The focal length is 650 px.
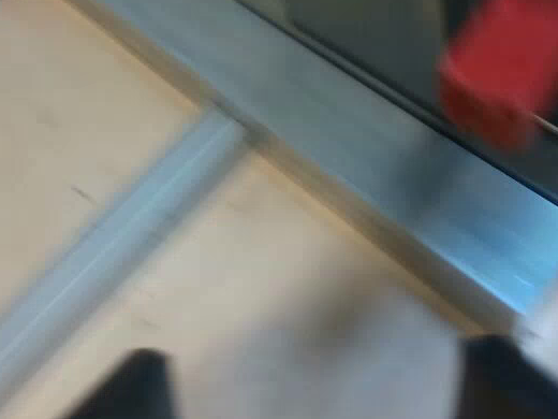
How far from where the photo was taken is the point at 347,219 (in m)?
0.358

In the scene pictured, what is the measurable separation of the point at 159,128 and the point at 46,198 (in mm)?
84

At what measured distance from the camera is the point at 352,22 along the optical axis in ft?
1.088

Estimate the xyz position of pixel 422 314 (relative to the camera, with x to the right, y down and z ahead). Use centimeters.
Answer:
(7.2, 5.3, 32.6)

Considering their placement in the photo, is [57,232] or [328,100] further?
[57,232]

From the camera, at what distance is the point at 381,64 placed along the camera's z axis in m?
0.338

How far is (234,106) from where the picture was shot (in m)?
0.369

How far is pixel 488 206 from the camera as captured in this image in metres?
0.296

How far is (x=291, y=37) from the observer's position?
1.247ft

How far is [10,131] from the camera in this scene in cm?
45.6

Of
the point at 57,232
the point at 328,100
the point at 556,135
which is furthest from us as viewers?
the point at 57,232

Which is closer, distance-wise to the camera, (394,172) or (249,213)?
(394,172)

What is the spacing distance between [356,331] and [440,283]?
1.93 inches

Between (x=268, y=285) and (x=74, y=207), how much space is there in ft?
0.462

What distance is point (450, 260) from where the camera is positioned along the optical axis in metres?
0.291

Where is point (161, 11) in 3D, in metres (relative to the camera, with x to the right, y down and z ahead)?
(-0.072, -0.122, 0.412)

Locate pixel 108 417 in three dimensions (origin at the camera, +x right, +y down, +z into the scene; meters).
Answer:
(-0.023, 0.028, 0.088)

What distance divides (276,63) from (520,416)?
0.996ft

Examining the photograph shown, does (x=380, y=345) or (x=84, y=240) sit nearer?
(x=380, y=345)

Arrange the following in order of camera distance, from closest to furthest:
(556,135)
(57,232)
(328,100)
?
(556,135)
(328,100)
(57,232)

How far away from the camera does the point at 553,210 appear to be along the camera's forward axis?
0.286 meters

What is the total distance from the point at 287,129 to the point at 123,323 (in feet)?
0.469

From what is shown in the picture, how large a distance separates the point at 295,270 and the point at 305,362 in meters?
0.052
